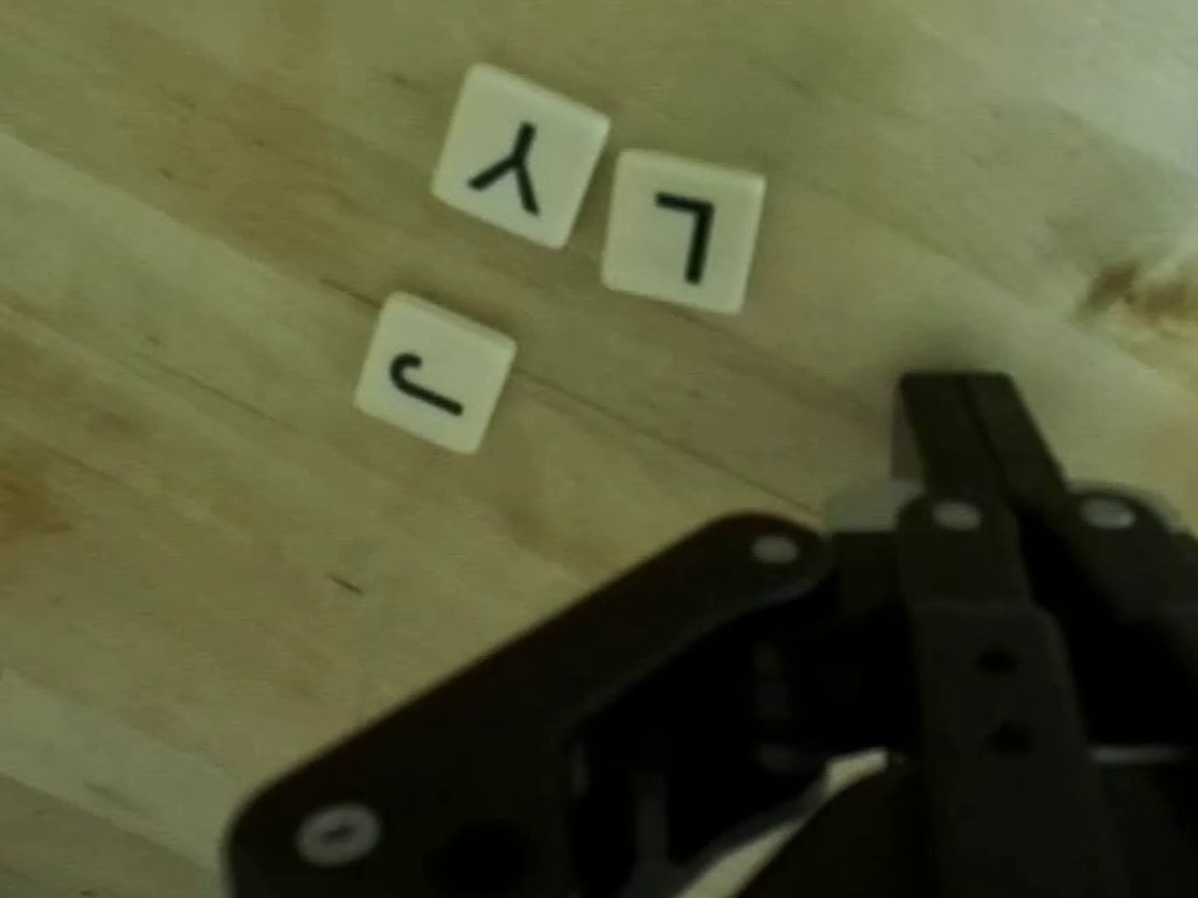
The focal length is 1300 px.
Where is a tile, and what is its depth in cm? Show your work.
Location: (684, 205)
Edge pixels: (610, 216), (755, 246)
Span in pixels = sqrt((755 - 610)^2 + (246 - 216)^2) = 148 px
Actual span ≈ 1.9 cm
Depth = focal length * actual span / span in pixels = 1300 * 1.9 / 148 = 16.7 cm
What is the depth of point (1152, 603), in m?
0.11
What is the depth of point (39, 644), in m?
0.21
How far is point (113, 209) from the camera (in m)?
0.18
